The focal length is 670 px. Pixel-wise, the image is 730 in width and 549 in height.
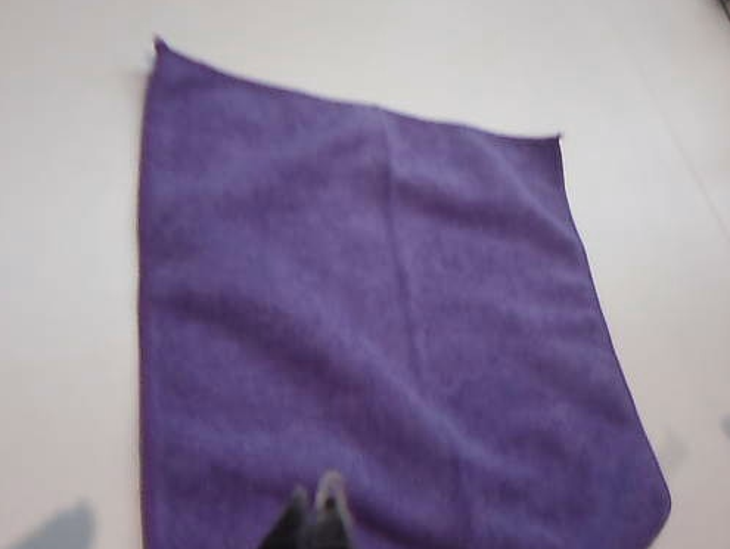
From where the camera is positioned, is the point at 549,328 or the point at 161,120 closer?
the point at 161,120

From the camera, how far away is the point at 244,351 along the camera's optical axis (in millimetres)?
316

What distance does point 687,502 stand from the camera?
41.4 cm

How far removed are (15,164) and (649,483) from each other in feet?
1.278

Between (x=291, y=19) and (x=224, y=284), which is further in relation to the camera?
(x=291, y=19)

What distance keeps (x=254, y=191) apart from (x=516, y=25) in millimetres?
321

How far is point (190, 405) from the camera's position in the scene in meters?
0.300

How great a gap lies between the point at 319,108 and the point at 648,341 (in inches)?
10.79

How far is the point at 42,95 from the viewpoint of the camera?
0.345m

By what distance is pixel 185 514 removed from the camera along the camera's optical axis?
0.902ft

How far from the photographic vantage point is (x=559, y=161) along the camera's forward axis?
0.500 metres

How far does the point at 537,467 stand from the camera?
0.373 meters

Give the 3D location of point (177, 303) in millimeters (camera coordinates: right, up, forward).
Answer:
(-89, -14, 321)

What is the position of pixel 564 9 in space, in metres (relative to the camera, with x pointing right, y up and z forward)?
(0.184, 0.244, 0.610)

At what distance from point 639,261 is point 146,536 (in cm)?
38.5

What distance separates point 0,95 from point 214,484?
0.218 metres

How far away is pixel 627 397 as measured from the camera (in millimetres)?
426

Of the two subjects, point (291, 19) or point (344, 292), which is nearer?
point (344, 292)

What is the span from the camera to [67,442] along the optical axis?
0.918ft

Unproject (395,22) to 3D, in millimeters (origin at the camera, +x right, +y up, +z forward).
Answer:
(23, 188, 496)

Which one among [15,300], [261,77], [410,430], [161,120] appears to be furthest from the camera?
[261,77]

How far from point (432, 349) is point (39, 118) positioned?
0.781 ft

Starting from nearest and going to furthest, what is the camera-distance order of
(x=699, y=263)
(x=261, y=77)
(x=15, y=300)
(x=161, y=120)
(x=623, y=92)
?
(x=15, y=300) < (x=161, y=120) < (x=261, y=77) < (x=699, y=263) < (x=623, y=92)
